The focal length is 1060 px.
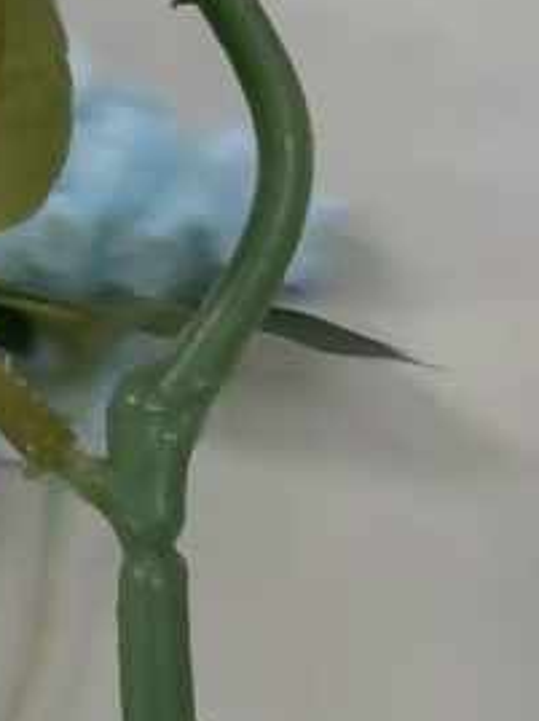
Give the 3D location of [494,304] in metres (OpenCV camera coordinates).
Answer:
(0.071, -0.018, 0.348)

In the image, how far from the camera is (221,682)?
36.5cm

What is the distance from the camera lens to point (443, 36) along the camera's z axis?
1.150 feet

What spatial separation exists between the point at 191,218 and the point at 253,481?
9.2 cm

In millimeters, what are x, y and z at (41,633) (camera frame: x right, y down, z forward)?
(-84, 101, 378)

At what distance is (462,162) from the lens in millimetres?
349

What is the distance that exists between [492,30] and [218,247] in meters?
0.110

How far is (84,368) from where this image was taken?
0.359 meters

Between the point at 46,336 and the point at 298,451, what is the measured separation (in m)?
0.094

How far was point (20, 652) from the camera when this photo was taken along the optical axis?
1.246ft

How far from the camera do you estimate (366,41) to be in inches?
13.99

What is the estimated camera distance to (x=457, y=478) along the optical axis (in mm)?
350

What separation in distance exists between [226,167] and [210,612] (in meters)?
0.153

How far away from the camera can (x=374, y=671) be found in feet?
1.165

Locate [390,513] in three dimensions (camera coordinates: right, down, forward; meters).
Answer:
(0.040, 0.051, 0.354)

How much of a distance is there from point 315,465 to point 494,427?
6.0 centimetres

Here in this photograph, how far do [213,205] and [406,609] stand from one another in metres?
0.148

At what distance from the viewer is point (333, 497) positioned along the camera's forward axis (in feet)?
1.174
